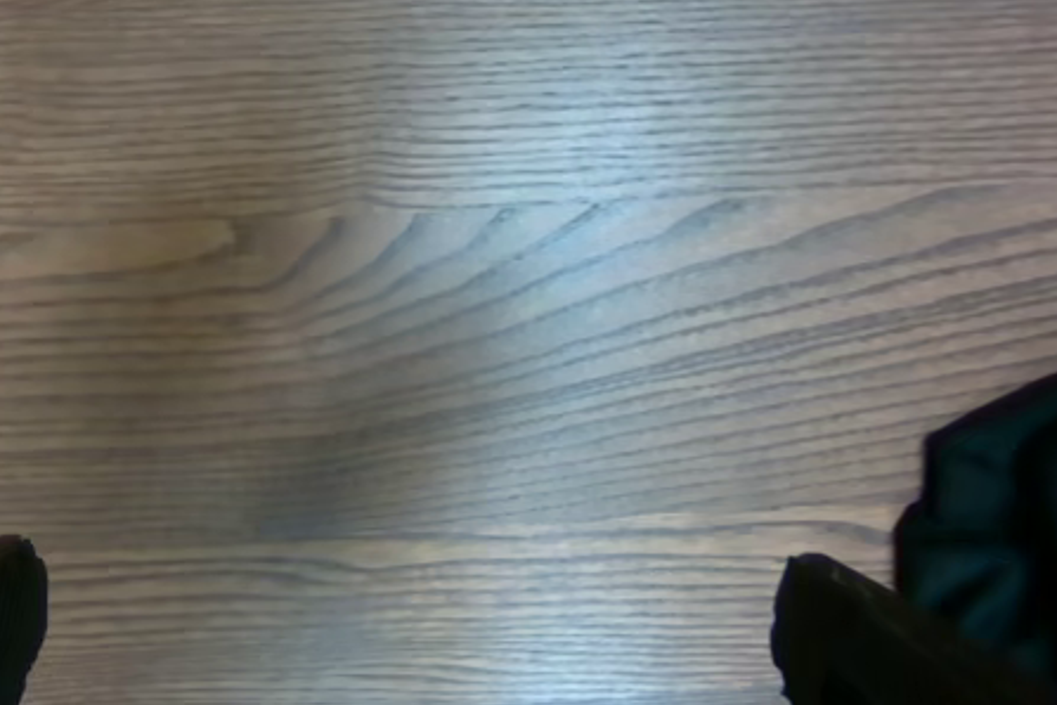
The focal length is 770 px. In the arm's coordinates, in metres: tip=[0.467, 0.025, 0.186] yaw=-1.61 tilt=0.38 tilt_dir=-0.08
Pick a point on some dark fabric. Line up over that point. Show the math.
Dark fabric: pixel (1034, 528)
Going straight down, the gripper lands at: (402, 362)
Gap right in the image ≈ 0.243 m
Gap up in the image ≈ -0.061 m
Image right, in the arm's axes = (cos(yaw), sin(yaw)) = (cos(-1.61), sin(-1.61)) = (-0.039, -0.999)
Image up, in the arm's axes = (-sin(yaw), cos(yaw)) = (0.999, -0.039)
Move = gap right × image right + gap up × image up = 0.243 × (-0.039, -0.999) + (-0.061) × (0.999, -0.039) = (-0.070, -0.240) m
New position = tip + move = (0.467, 0.025) + (-0.070, -0.240) = (0.397, -0.215) m
Distance to move = √((-0.070)² + (-0.240)²) = 0.250 m
Lined up before moving (within 0.02 m)? 0.250 ≥ 0.02, so no
